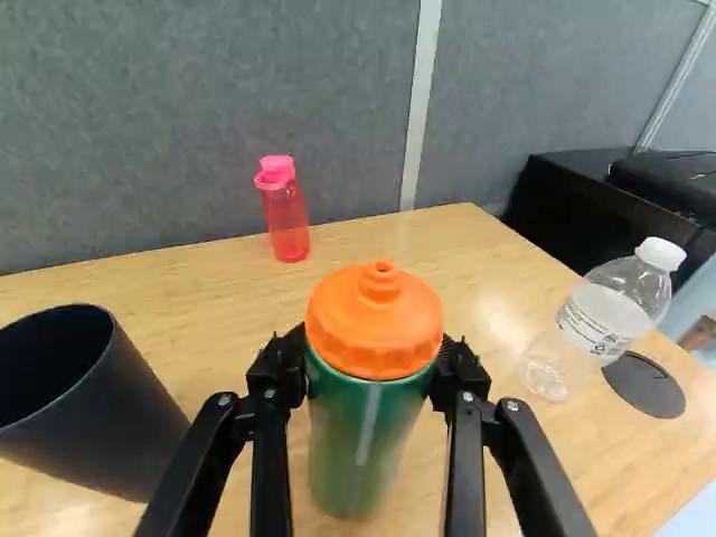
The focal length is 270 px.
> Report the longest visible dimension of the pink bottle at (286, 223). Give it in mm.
175 mm
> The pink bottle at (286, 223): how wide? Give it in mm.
64 mm
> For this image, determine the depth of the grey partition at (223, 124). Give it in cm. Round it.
45 cm
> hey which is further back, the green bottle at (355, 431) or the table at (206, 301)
the table
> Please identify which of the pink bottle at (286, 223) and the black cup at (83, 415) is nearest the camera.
the black cup
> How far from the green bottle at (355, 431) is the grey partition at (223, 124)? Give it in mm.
517 mm
